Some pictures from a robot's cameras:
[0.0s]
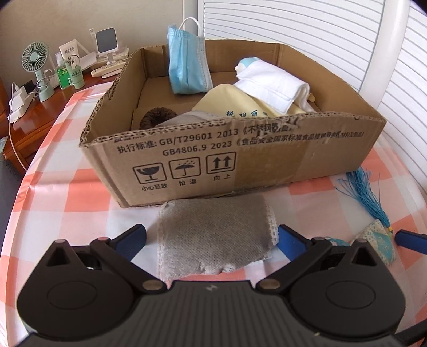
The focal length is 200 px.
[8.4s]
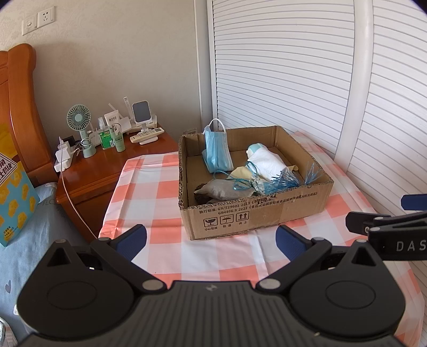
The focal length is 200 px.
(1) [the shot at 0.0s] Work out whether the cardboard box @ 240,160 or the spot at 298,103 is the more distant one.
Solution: the spot at 298,103
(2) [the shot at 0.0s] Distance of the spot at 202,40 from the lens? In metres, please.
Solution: 0.225 meters
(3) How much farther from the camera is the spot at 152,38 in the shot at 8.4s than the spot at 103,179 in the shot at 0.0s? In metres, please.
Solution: 0.603 meters
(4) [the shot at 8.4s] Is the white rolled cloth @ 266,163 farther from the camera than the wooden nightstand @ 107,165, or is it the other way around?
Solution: the wooden nightstand
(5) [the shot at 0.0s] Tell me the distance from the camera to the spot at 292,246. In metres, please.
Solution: 0.109 meters
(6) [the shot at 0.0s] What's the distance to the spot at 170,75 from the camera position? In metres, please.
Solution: 0.219 meters
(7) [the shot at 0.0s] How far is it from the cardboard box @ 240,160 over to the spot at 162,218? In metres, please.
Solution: 0.072 meters
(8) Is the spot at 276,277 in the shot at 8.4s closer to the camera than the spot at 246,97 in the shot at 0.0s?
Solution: yes
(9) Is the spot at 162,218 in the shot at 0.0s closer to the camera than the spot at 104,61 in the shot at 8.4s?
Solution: yes
